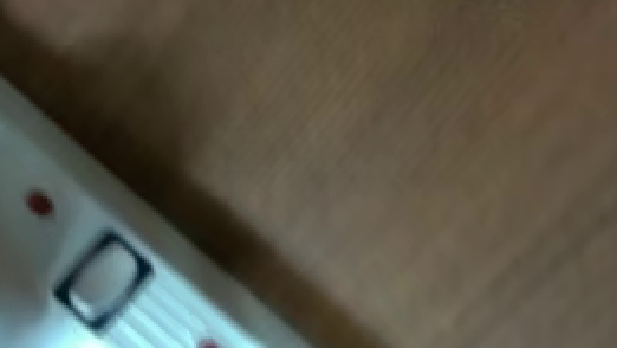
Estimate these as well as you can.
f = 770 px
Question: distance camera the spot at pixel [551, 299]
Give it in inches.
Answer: 7.2 inches

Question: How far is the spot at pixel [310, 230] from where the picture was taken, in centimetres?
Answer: 19.4 centimetres

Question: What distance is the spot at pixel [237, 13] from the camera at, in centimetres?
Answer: 18.6 centimetres

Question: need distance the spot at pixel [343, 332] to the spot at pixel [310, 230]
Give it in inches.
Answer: 1.1 inches

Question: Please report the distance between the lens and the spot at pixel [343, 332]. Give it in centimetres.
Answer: 19.8 centimetres

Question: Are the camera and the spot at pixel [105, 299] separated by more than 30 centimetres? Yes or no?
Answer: no

